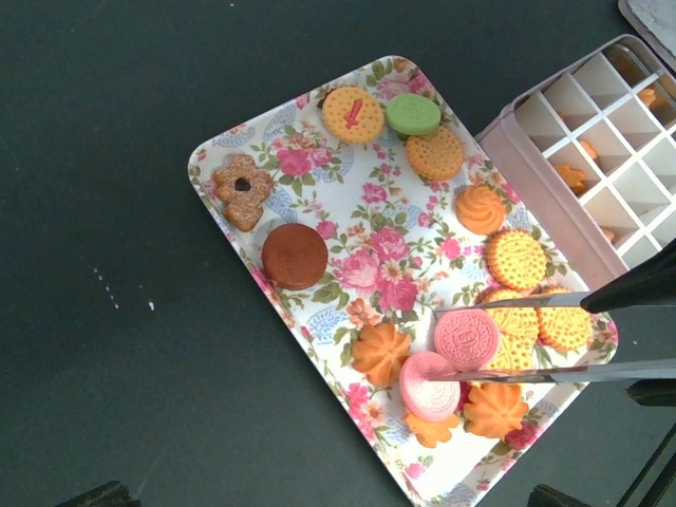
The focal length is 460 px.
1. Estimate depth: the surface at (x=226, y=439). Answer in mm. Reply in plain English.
From the lens, the surface at (x=226, y=439) is about 276 mm away.
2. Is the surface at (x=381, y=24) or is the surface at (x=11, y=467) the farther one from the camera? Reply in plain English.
In this photo, of the surface at (x=381, y=24) and the surface at (x=11, y=467), the more distant one is the surface at (x=381, y=24).
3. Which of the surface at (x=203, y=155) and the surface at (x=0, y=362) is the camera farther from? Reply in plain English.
Of the two, the surface at (x=203, y=155) and the surface at (x=0, y=362), the farther is the surface at (x=203, y=155).
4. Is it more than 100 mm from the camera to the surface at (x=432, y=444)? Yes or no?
yes
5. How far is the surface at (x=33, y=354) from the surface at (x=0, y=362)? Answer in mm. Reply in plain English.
A straight line from the surface at (x=33, y=354) to the surface at (x=0, y=362) would be 17 mm long.
